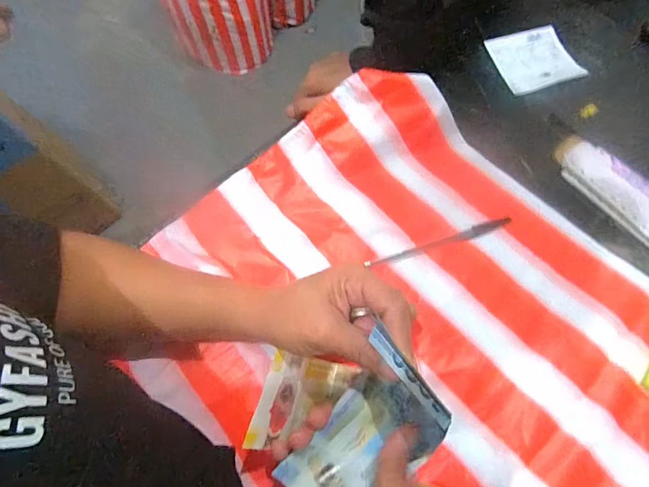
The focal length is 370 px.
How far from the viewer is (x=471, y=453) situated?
294 mm

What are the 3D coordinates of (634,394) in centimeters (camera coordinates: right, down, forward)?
(25.2, 12.3, 30.3)

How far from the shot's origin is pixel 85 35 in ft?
5.50

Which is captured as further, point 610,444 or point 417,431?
point 610,444

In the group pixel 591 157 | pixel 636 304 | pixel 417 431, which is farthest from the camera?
pixel 591 157

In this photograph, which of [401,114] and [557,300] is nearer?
[557,300]

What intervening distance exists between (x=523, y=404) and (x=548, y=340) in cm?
6.1

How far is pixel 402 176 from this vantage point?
0.38 m

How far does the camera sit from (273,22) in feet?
5.01

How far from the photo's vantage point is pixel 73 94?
5.089 ft

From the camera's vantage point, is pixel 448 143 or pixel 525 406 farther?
pixel 448 143

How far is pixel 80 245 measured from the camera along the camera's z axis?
0.29m

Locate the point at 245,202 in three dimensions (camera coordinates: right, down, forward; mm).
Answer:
(-76, -39, 356)

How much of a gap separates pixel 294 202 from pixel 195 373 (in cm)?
17.6

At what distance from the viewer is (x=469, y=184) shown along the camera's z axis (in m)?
0.38

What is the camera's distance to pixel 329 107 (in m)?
0.37

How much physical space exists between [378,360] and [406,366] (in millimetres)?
26

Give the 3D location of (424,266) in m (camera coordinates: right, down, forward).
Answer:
(0.094, 0.022, 0.349)

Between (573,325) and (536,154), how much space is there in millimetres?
181

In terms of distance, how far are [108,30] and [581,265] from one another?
204.3 centimetres

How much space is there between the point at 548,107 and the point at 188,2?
1.37 metres

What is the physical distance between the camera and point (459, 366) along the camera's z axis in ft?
1.05

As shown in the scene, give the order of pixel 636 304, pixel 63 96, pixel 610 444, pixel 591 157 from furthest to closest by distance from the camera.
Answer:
1. pixel 63 96
2. pixel 591 157
3. pixel 636 304
4. pixel 610 444
